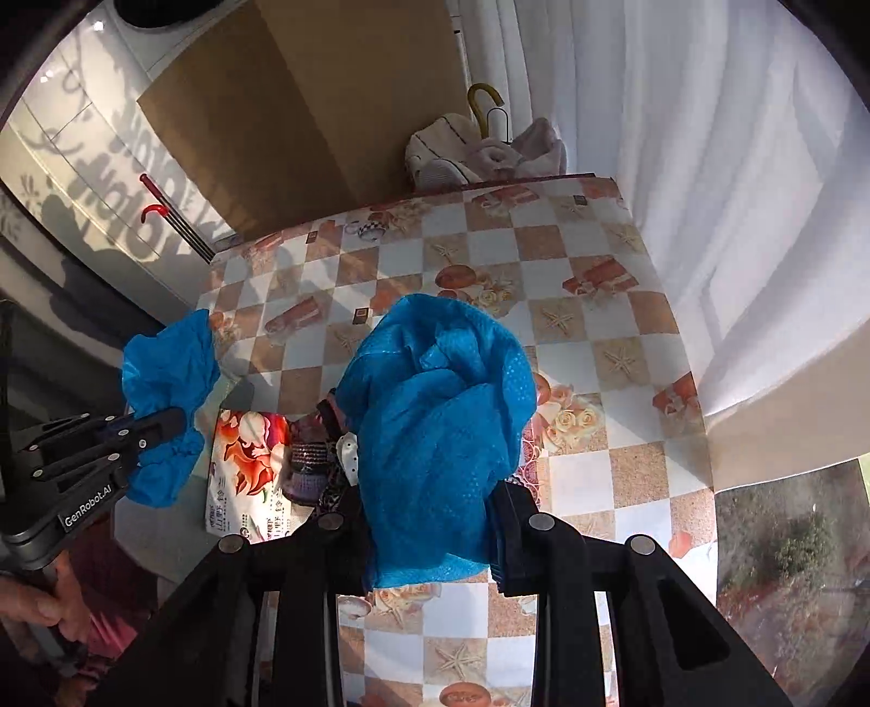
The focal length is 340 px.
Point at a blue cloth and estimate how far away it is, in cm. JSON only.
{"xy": [436, 396], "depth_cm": 10.2}
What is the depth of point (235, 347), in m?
0.462
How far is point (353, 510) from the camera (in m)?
0.089
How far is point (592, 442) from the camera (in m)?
0.319
